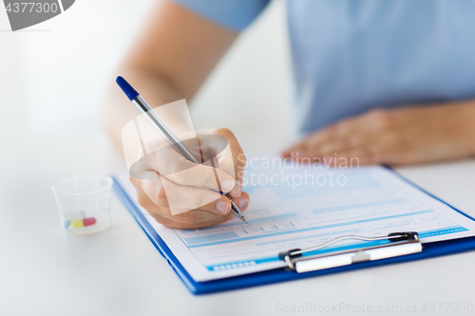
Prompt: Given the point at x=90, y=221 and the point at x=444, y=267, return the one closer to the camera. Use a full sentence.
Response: The nearer to the camera, of the point at x=90, y=221 and the point at x=444, y=267, is the point at x=444, y=267.

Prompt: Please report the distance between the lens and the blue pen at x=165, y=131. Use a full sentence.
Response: The depth of the blue pen at x=165, y=131 is 18.5 inches.

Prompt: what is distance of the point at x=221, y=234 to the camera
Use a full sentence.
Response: Seen from the camera, the point at x=221, y=234 lies at a depth of 18.5 inches.

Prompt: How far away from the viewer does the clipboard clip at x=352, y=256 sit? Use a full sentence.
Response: Measured from the camera, the clipboard clip at x=352, y=256 is 16.9 inches away.

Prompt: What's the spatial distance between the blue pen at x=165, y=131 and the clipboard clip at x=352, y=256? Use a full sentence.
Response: Going straight from the blue pen at x=165, y=131 to the clipboard clip at x=352, y=256 covers 6.2 inches.

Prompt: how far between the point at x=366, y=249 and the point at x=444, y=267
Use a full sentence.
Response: Measured in 3D, the distance from the point at x=366, y=249 to the point at x=444, y=267 is 2.0 inches.

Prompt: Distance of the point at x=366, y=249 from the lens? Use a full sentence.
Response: Looking through the camera, the point at x=366, y=249 is about 17.1 inches away.

